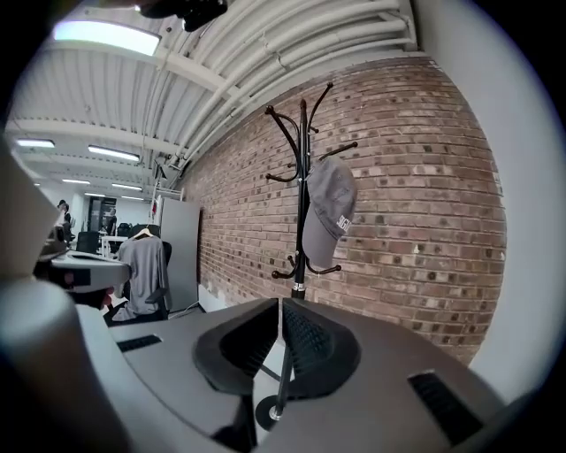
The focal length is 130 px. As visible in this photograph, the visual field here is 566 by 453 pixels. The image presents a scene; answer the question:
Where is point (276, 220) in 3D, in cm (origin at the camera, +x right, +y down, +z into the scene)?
(-3.6, -7.2, 93.6)

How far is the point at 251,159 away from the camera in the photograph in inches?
46.10

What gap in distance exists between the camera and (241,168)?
125.5cm

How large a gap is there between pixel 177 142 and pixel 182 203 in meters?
1.973

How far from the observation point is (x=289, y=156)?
35.44 inches

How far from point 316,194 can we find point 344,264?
1.611ft

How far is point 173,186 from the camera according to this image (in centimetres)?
355.7

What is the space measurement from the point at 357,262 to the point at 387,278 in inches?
6.49

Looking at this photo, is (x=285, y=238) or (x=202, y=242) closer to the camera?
(x=285, y=238)

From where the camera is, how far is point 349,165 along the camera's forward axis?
648mm

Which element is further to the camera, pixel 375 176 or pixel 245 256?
pixel 245 256

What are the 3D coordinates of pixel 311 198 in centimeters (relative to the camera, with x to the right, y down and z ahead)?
(7.3, -7.8, 31.2)

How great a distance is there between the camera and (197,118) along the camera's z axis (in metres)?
1.237

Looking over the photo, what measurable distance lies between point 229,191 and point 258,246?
74.2 cm

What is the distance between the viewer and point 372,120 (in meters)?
0.557

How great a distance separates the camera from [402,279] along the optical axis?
468 millimetres
